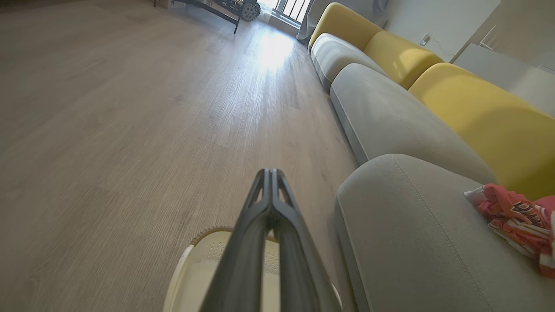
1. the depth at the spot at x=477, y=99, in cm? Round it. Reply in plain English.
Along the camera's viewing axis, the spot at x=477, y=99 is 118 centimeters out.
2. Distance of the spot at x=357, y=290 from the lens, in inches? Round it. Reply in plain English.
The z-distance from the camera to the spot at x=357, y=290 is 20 inches.
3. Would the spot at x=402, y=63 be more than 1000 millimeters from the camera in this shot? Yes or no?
Yes
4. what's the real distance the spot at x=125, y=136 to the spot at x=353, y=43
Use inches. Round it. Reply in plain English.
The Euclidean distance from the spot at x=125, y=136 to the spot at x=353, y=43 measures 111 inches.
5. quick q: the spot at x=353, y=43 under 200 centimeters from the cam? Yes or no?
No
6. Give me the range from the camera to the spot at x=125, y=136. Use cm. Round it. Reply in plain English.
The spot at x=125, y=136 is at a depth of 67 centimeters.
